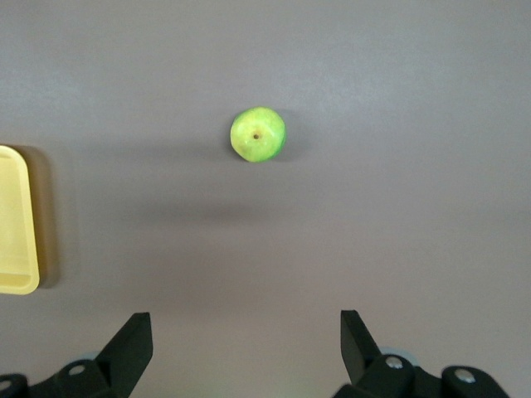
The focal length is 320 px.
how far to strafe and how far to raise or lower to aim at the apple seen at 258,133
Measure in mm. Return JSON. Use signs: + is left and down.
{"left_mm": -1, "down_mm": -118}
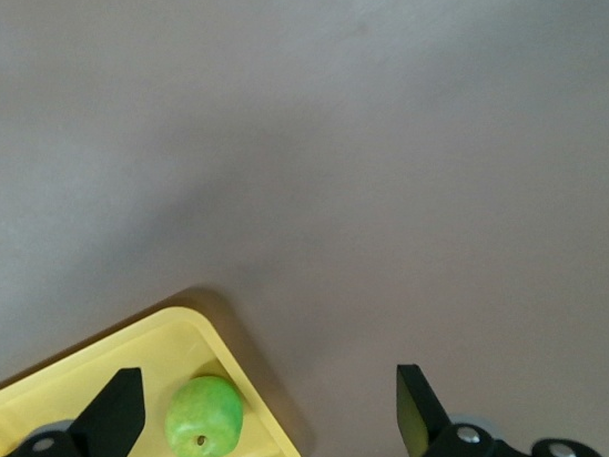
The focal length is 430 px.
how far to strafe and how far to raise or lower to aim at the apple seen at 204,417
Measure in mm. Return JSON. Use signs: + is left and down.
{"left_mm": 78, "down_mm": 162}
